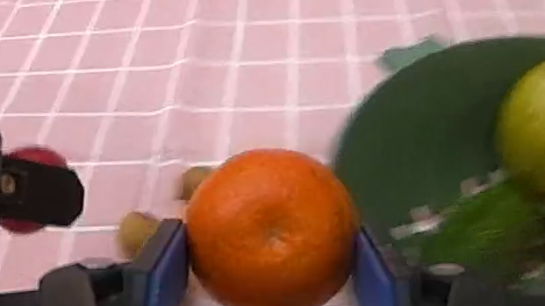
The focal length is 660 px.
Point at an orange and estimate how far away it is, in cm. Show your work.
Position in the image: (269, 225)
Edge pixels: (188, 235), (354, 235)
Apparent size = 354 − 188 = 166 px
Actual size ≈ 3.6 cm
Distance = focal length × actual size / apparent size = 660 × 3.6 / 166 = 14.3 cm
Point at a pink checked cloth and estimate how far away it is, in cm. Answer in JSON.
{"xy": [147, 47], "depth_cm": 45.7}
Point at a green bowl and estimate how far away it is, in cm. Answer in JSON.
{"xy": [420, 134], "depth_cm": 29.9}
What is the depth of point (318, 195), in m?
0.14
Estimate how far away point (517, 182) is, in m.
0.28
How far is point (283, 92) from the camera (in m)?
0.41
